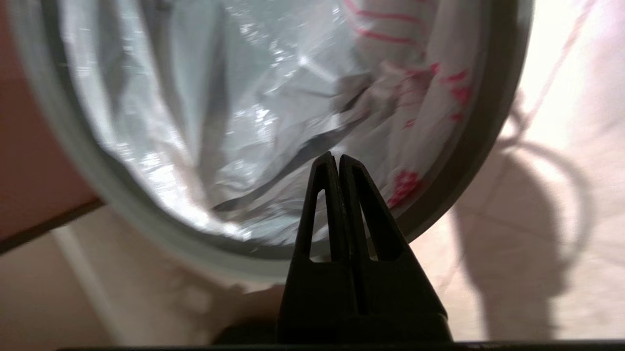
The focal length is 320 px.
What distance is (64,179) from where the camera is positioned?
512mm

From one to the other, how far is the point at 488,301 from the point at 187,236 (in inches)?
17.02

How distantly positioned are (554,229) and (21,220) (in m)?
0.75

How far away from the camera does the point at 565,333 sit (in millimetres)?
419

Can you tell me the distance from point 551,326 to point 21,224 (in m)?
0.79

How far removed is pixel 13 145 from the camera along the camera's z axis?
1.416 feet

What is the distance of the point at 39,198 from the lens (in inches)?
19.07

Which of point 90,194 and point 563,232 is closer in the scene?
point 563,232

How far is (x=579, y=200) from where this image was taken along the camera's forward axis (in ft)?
1.16

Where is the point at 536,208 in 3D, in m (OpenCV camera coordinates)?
(0.273, 0.038, 0.374)

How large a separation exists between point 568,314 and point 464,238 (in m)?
0.17

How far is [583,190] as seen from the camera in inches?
13.74

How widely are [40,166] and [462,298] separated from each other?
66.7 centimetres

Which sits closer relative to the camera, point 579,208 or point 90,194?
point 579,208

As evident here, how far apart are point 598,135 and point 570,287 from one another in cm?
20.2

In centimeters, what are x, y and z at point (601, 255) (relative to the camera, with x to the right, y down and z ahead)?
(34.6, 9.4, 36.7)

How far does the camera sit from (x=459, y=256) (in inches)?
17.01

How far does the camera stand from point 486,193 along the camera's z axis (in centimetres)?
39.0

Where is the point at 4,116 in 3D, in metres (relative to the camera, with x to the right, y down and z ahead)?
(-0.411, -0.081, 0.413)

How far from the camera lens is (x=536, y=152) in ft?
1.15

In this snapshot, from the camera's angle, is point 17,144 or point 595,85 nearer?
point 595,85
